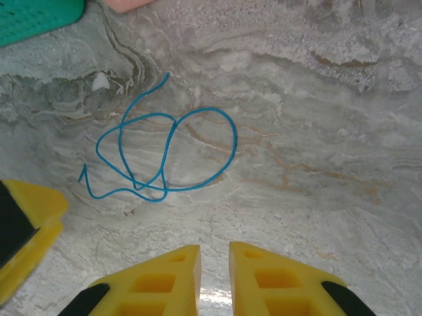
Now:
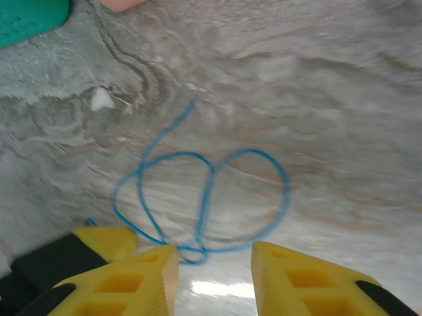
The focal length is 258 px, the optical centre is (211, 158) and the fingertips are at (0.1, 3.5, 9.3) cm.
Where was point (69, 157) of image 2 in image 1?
[70, 128]
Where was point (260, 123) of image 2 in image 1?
[218, 103]
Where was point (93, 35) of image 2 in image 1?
[100, 31]
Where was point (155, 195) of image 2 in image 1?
[133, 158]
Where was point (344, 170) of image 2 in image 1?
[278, 141]
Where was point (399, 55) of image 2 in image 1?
[324, 54]
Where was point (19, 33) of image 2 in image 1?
[42, 25]
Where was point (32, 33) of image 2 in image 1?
[53, 27]
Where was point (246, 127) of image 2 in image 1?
[208, 106]
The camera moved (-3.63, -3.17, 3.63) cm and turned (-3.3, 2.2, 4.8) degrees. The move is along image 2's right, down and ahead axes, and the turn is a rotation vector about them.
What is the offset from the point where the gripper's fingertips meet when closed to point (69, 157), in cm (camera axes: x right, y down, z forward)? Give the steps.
Same point in image 1: (70, 128)
Lens distortion: small
With the camera's turn undone = (70, 128) rotated by (3.3, -2.2, -4.8) degrees = (53, 125)
Shift in y = 125 − 157 = -32 px
Pixels from centre = 125 − 158 = -33 px
Depth = (focal length × move down − pixels from centre × move ahead) ÷ shift = (258 × (-3.17) − (-33) × 3.63) ÷ (-32) = (-817.86 − (-119.79)) ÷ (-32) = -698.07 ÷ (-32) = 21.8 cm
Right of the camera = (x − centre x) × depth ÷ focal length = (69 − 211) × 21.8 ÷ 258 = -12.0 cm
Down from the camera = (y − centre y) × depth ÷ focal length = (157 − 158) × 21.8 ÷ 258 = -0.1 cm
From the fingertips = (right, down, depth) − fingertips = (-12.0, -0.1, 21.8) − (0.1, 3.5, 9.3) = (-12.1, -3.6, 12.5) cm
Between the fingers? no
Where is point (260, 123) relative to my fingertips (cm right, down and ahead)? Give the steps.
Same point in image 1: (218, 103)
Lens distortion: small
With the camera's turn undone = (218, 103) rotated by (3.3, -2.2, -4.8) degrees = (203, 87)
Shift in x = 203 − 260 = -57 px
Pixels from centre = 203 − 211 = -8 px
Depth = (focal length × move right − pixels from centre × move ahead) ÷ shift = (258 × (-3.63) − (-8) × 3.63) ÷ (-57) = (-936.54 − (-29.04)) ÷ (-57) = -907.5 ÷ (-57) = 15.9 cm
Right of the camera = (x − centre x) × depth ÷ focal length = (260 − 211) × 15.9 ÷ 258 = 3.0 cm
Down from the camera = (y − centre y) × depth ÷ focal length = (123 − 158) × 15.9 ÷ 258 = -2.2 cm
From the fingertips = (right, down, depth) − fingertips = (3.0, -2.2, 15.9) − (0.1, 3.5, 9.3) = (2.9, -5.7, 6.6) cm
Between the fingers? no
